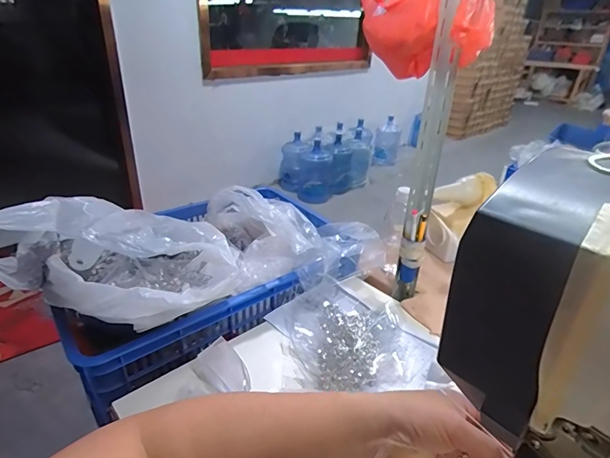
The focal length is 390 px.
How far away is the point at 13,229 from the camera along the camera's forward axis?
609 millimetres

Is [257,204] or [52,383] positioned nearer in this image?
[257,204]

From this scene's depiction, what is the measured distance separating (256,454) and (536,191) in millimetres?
271

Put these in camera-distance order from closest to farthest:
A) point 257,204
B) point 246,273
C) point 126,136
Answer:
point 246,273 < point 257,204 < point 126,136

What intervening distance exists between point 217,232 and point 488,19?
0.556 meters

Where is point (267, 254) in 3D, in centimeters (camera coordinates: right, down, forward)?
(-7.7, 5.2, 77.9)

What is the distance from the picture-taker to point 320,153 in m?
2.758

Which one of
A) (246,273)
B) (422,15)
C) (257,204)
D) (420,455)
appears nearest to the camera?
(420,455)

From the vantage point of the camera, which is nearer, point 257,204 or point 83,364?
point 83,364

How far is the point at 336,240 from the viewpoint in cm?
81.3

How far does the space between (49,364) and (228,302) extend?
1.234 meters

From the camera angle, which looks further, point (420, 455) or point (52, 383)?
point (52, 383)

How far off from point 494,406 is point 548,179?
0.430 ft

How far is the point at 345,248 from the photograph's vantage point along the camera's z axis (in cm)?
80.7

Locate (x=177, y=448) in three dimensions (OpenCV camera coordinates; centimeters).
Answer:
(-9.9, 17.0, 29.8)

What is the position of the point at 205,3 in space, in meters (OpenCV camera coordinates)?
(-0.644, -1.443, 2.470)

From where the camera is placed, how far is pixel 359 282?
0.825 metres

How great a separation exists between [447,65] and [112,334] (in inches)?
28.22

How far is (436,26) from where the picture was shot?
59.7 centimetres

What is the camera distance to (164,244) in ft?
2.163

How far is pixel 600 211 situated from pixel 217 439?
29.3 cm

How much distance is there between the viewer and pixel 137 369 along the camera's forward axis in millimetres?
619

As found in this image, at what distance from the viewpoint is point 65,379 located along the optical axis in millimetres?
1425
